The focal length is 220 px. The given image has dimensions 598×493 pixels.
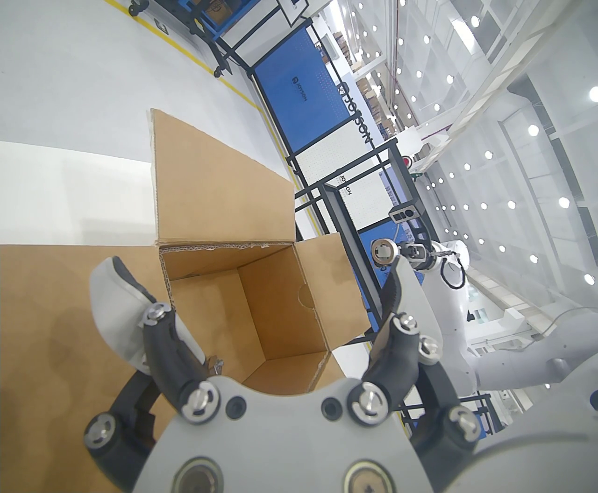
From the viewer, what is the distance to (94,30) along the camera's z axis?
1.143 meters

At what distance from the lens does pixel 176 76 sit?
5.576 ft

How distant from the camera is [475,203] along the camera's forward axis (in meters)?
4.916

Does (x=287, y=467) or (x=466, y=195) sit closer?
(x=287, y=467)

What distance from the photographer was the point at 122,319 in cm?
7.5

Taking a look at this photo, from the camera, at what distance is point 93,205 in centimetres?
30.2

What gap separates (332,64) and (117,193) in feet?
11.975

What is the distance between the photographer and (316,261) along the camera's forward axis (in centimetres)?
47.1

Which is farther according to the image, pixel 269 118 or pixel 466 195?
pixel 466 195

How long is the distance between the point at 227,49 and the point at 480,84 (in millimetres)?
4059

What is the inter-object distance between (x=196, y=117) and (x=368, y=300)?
1.831 metres

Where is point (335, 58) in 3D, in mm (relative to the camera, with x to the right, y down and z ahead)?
(737, -2884, 3216)

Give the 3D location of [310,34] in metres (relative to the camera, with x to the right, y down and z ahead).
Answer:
(0.342, -3.019, 2.966)

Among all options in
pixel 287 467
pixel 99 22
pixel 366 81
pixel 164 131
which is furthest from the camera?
pixel 366 81

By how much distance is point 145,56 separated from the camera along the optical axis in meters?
1.459

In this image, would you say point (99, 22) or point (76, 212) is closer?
point (76, 212)

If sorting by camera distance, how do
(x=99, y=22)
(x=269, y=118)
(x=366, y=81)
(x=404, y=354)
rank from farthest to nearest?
(x=366, y=81) → (x=269, y=118) → (x=99, y=22) → (x=404, y=354)

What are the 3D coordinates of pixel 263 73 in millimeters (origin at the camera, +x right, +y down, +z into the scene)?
(-350, -2722, 3336)

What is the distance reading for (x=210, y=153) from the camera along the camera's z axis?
9.95 inches

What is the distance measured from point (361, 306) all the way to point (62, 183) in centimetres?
55.0

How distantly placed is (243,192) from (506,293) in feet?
21.905

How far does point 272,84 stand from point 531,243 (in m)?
5.518

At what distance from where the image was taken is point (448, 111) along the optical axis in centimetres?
400.8
